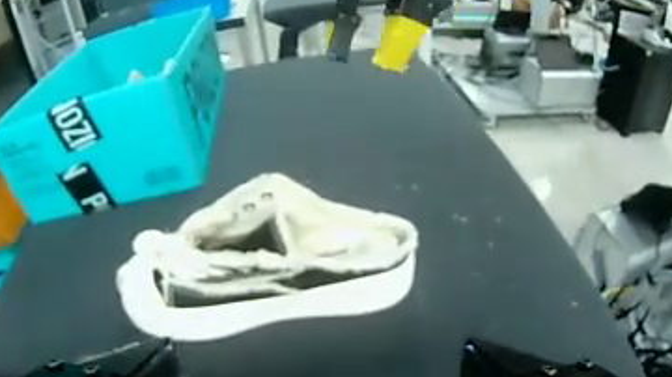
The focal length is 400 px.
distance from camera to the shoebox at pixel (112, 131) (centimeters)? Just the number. 41.6
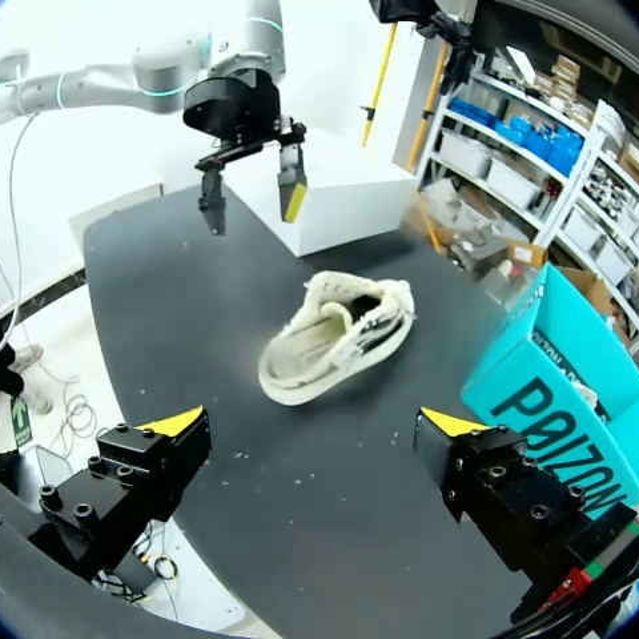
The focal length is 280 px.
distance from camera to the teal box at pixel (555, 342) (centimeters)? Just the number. 42.3
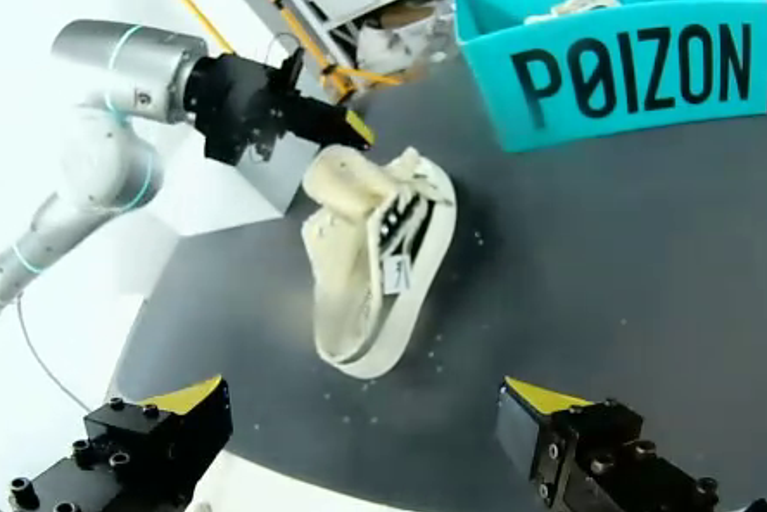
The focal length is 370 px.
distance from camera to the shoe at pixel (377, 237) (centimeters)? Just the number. 32.6
